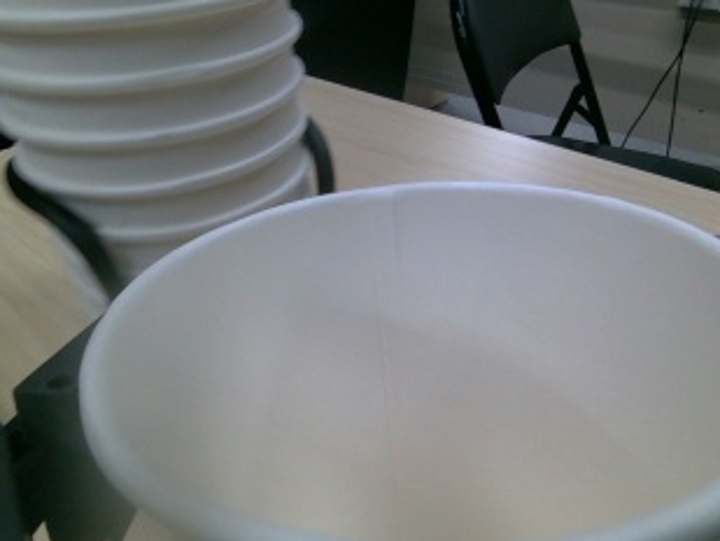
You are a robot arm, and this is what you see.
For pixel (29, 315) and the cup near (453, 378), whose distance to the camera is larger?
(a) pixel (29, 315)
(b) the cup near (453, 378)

(a)

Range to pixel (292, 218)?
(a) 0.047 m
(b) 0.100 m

(b)

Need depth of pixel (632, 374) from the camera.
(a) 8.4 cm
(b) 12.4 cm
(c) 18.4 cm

(a)

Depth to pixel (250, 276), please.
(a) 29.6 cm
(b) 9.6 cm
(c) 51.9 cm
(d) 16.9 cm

(b)

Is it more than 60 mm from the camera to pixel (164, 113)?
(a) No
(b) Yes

(b)

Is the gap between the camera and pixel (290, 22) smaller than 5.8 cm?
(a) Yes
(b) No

(b)

